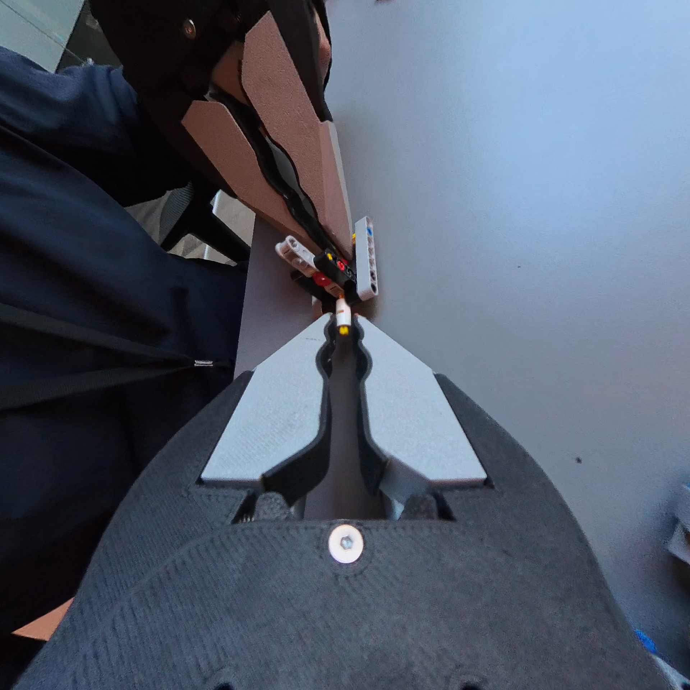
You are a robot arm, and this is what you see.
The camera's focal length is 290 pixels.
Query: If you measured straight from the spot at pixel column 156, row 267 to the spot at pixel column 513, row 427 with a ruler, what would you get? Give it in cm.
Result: approx 31 centimetres
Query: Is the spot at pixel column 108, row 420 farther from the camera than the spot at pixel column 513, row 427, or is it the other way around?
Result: Looks like the spot at pixel column 108, row 420.
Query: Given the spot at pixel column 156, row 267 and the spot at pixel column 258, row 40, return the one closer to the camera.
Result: The spot at pixel column 258, row 40 is closer.
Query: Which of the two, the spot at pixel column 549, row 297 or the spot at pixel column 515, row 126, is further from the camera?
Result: The more distant is the spot at pixel column 515, row 126.
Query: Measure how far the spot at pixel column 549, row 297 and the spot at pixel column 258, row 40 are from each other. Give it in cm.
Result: Best guess: 15 centimetres.
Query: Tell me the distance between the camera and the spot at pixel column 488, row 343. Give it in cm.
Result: It's about 12 centimetres away.
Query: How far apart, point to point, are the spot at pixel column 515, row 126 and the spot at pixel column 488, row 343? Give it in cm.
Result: 10 centimetres or so.
